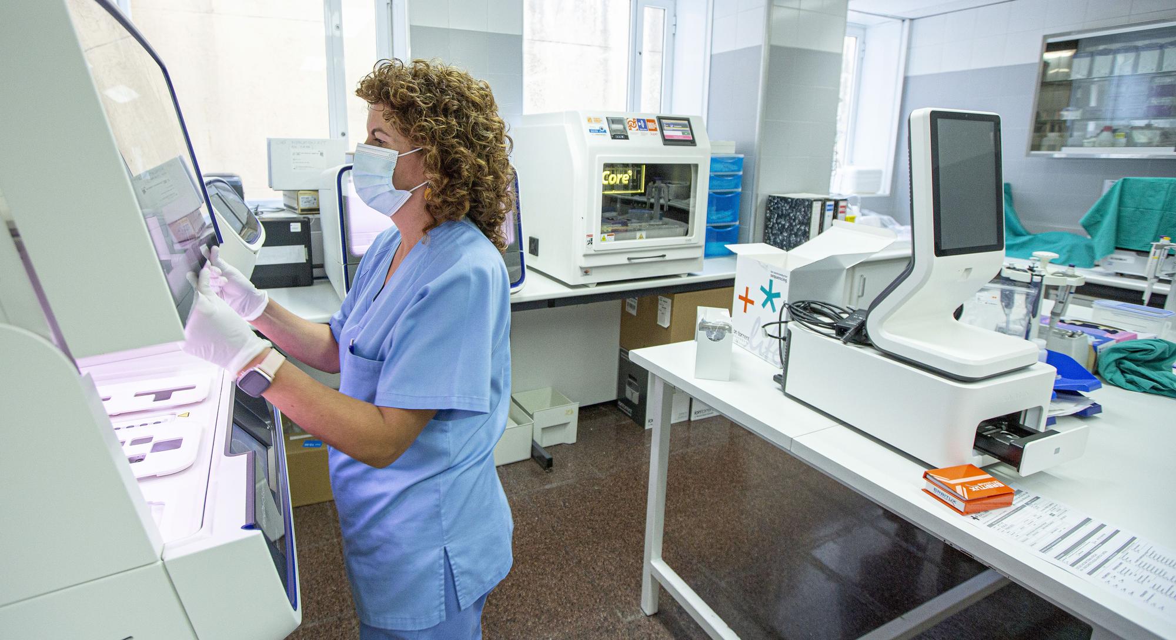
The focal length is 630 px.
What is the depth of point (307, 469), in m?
2.438
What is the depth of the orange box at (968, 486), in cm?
112.7
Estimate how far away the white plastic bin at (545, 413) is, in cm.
297.1
